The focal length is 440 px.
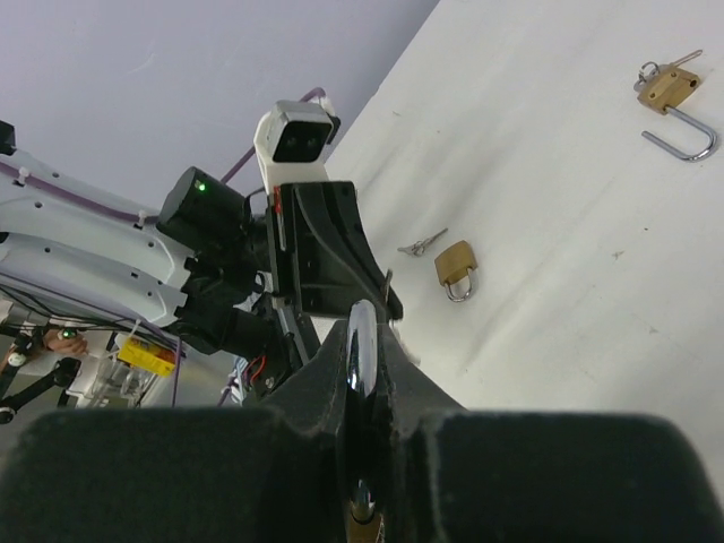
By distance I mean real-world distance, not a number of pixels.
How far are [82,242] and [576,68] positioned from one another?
0.493 m

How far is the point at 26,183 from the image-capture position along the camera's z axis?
1.211ft

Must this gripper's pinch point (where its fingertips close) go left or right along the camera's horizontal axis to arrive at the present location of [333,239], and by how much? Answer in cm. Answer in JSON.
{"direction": "left", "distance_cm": 2.3}

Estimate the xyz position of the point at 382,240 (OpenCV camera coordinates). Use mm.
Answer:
(21, -45, 545)

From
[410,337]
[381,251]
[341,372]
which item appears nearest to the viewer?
[341,372]

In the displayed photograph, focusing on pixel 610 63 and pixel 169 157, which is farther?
pixel 169 157

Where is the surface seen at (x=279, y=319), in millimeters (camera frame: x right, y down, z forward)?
(-123, 61, 634)

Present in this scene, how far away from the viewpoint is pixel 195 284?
44.5 centimetres

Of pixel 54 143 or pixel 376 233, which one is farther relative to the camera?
pixel 54 143

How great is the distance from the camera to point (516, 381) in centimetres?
32.4

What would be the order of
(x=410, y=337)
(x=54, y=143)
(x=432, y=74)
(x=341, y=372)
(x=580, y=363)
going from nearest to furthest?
(x=341, y=372), (x=580, y=363), (x=410, y=337), (x=432, y=74), (x=54, y=143)

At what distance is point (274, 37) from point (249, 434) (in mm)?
818

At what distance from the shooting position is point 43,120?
2.251 feet

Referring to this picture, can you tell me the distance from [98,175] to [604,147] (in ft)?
2.496

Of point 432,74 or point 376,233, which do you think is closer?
point 376,233

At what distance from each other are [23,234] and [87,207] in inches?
3.13

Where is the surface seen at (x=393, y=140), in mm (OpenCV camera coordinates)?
(39, -195, 637)

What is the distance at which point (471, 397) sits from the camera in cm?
34.9

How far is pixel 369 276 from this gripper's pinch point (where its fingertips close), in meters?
0.172

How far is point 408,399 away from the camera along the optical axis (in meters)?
0.081

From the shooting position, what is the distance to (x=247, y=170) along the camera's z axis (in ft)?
2.678

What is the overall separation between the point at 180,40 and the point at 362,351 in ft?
2.484

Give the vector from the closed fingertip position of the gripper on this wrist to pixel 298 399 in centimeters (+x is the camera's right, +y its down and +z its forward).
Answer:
(-1.2, 0.4, -6.7)

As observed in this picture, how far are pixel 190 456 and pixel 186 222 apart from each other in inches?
14.51

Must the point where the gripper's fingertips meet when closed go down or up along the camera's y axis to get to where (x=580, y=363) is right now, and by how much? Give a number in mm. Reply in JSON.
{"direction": "down", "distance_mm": 40}

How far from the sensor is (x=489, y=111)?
492 millimetres

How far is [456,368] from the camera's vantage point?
0.372 metres
